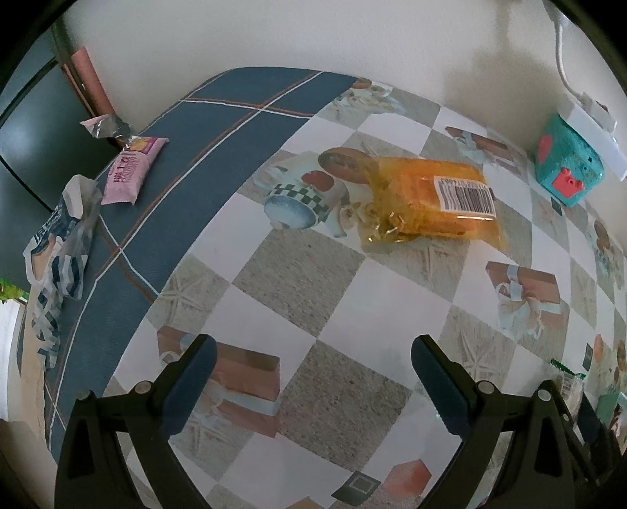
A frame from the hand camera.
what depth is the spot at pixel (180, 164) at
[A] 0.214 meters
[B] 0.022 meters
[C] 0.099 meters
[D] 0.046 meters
A
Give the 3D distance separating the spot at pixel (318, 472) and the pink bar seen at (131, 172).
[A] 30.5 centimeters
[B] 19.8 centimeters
A
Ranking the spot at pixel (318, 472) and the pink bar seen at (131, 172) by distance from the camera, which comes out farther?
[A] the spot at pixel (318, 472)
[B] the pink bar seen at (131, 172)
B
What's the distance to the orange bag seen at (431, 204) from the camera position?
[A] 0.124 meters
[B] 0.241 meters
A
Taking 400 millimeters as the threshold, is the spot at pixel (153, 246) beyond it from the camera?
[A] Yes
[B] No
B
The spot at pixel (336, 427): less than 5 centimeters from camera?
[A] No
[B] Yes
A
